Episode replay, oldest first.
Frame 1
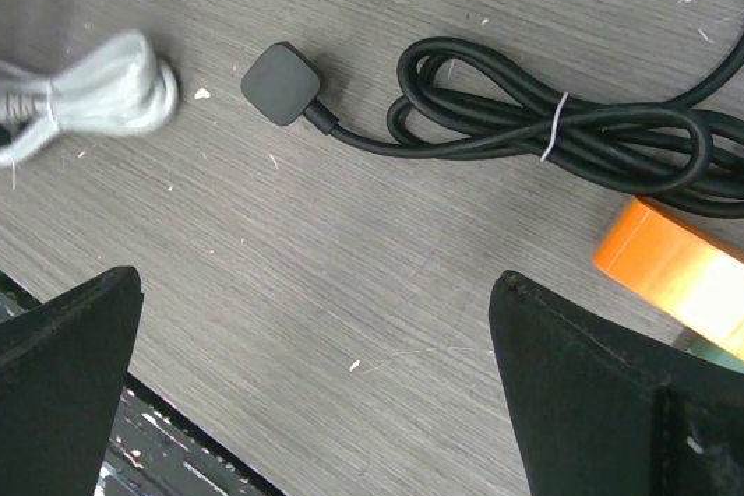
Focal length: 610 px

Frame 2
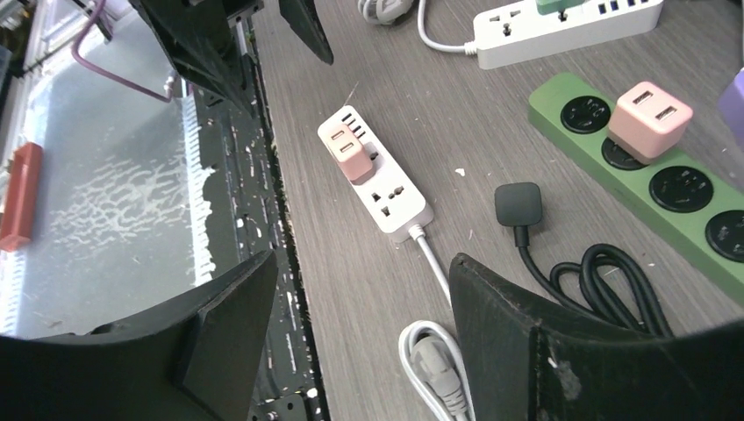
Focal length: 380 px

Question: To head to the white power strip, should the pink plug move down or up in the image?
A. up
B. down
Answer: A.

